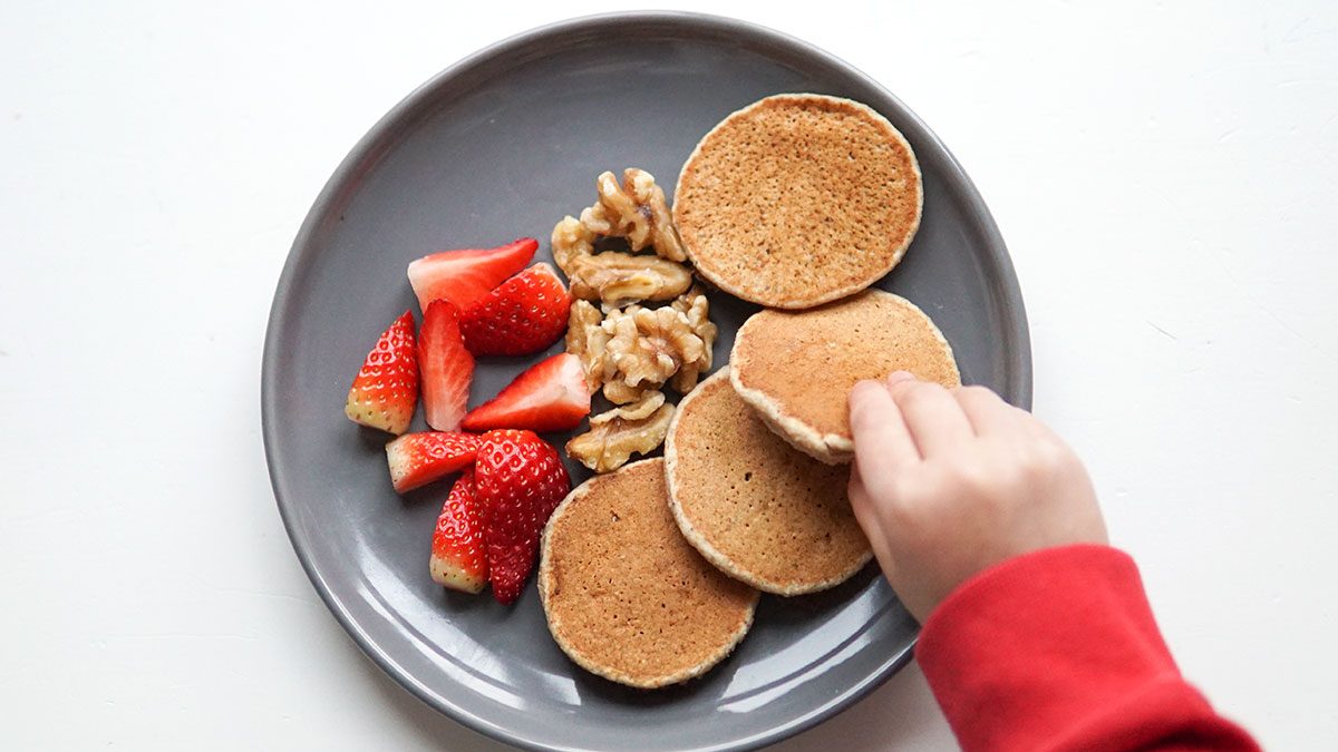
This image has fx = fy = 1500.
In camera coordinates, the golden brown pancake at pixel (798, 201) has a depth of 40.4 cm.
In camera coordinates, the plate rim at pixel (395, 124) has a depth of 40.7 cm.
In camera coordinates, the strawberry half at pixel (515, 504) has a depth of 39.3 cm.
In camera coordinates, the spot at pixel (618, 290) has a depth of 40.4 cm.
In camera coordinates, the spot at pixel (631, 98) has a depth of 41.6 cm.
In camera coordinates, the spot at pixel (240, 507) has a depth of 42.0 cm.
